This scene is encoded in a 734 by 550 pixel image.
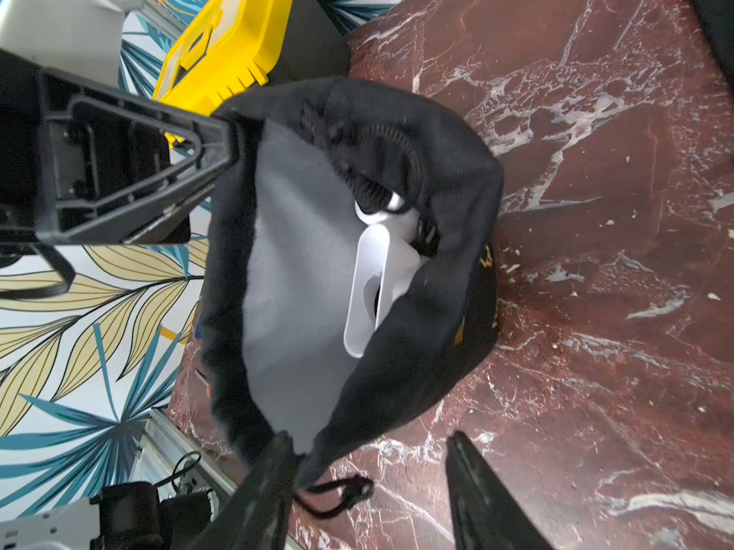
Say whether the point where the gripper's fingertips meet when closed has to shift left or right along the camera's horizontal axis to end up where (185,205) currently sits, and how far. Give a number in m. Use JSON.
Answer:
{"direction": "left", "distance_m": 0.084}

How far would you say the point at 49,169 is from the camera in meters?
0.124

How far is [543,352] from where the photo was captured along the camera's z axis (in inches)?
9.96

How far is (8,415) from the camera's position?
50.6cm

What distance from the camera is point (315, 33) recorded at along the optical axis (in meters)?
0.444

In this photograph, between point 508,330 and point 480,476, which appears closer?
point 480,476

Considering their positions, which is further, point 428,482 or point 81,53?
point 428,482

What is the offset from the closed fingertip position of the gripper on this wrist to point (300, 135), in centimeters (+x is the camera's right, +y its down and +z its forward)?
(-2.9, -10.5, 3.5)

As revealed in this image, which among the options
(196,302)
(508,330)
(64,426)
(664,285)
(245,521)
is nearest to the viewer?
(245,521)

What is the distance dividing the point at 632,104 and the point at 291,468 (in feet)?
1.137

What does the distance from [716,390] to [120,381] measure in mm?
840

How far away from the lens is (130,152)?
0.477 ft

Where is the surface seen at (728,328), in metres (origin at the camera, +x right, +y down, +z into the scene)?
(0.228, 0.032, 0.195)

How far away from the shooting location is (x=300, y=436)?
0.171 metres

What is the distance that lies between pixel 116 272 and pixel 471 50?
70.5 cm

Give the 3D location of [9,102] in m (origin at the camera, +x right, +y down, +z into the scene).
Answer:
(-0.134, -0.060, 0.114)

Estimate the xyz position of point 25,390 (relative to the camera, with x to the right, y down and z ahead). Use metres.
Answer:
(-0.573, 0.181, 0.520)

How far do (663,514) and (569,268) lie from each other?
15.8cm

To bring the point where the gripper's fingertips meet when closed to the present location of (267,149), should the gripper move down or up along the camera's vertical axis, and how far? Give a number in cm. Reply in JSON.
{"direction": "up", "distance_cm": 10.3}

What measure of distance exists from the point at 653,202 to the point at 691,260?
4.7 centimetres

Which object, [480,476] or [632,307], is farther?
[632,307]

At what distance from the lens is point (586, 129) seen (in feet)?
0.893

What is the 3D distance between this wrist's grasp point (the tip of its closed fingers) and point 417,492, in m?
0.241

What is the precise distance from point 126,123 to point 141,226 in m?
0.045

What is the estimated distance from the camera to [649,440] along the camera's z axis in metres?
0.205

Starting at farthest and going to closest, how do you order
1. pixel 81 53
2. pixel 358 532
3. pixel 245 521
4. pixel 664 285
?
pixel 358 532, pixel 664 285, pixel 81 53, pixel 245 521

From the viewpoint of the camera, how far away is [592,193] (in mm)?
258
